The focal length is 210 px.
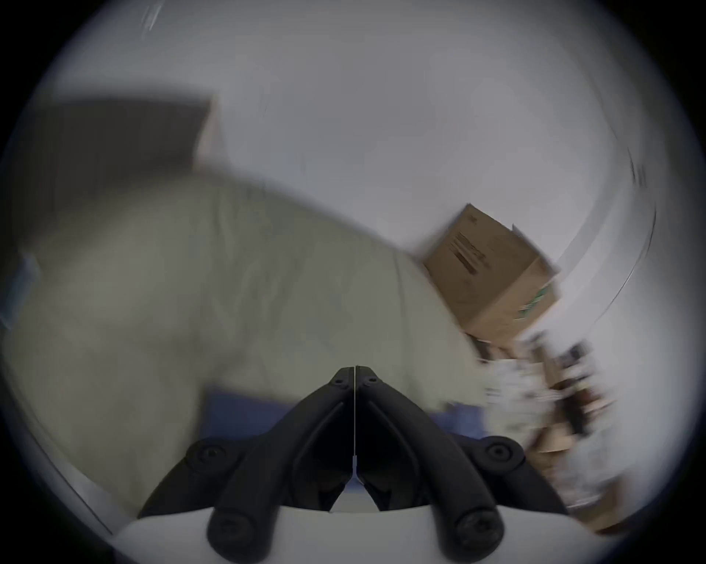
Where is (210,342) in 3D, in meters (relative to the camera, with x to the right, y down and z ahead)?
(-0.206, 0.085, 0.249)

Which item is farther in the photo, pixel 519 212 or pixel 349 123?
pixel 519 212

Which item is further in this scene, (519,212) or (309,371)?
(519,212)

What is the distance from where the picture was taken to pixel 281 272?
1.475ft

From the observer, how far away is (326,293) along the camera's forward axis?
0.49 meters

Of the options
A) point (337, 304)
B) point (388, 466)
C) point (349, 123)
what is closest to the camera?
point (388, 466)

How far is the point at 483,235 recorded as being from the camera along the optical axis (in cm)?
93.4

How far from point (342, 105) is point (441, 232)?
3.062 ft

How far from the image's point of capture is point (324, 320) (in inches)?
16.69

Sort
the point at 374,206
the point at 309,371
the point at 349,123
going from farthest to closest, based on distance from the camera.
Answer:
the point at 374,206
the point at 349,123
the point at 309,371

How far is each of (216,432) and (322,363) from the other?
0.21 m

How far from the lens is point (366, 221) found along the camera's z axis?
1145 mm

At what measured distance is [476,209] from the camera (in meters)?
1.03

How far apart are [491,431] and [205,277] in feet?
3.01

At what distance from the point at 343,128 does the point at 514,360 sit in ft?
5.26

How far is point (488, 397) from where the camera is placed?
59.4 centimetres

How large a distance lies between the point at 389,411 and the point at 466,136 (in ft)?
4.24

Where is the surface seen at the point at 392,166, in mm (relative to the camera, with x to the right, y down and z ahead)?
(201, -600, 954)

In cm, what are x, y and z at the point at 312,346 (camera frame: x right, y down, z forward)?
(-7.3, 11.4, 35.7)

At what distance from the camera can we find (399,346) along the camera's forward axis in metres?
0.51

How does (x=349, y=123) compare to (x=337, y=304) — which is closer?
(x=337, y=304)

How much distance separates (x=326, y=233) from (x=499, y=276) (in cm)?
76.1

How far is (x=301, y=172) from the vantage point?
0.93 m
